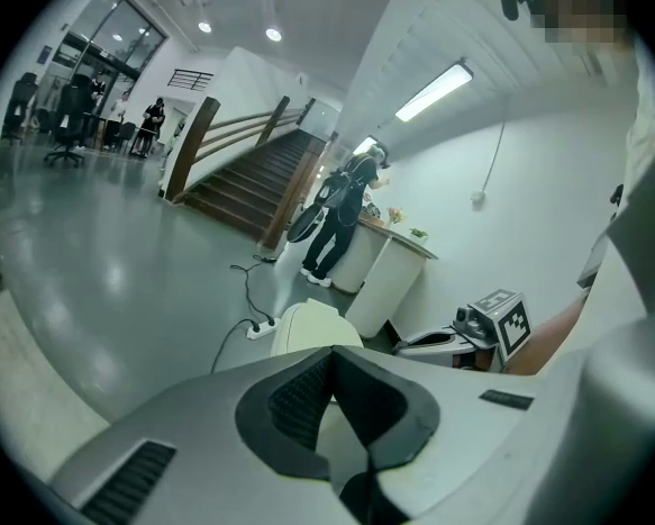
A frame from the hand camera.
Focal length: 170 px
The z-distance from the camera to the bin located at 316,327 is 417mm.
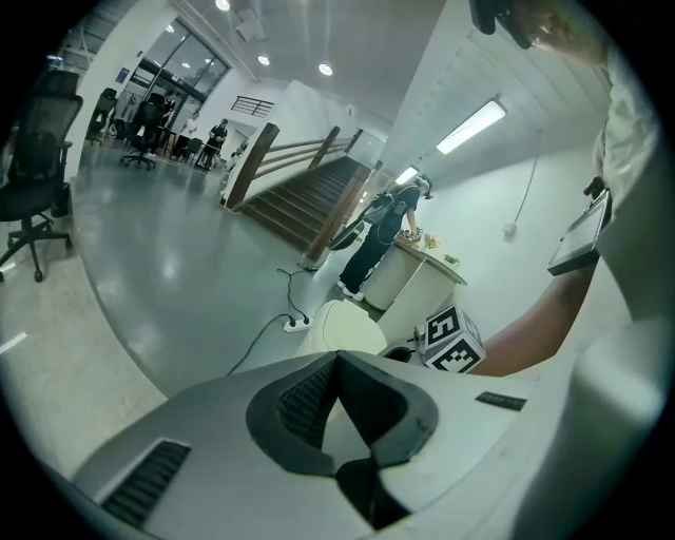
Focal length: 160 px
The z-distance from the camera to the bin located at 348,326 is 419mm.
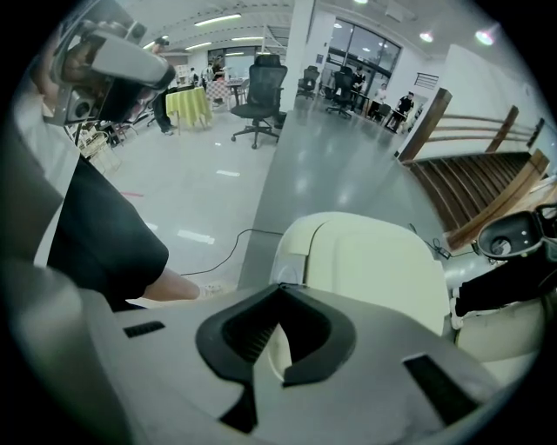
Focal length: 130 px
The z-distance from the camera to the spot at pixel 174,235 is 960mm.
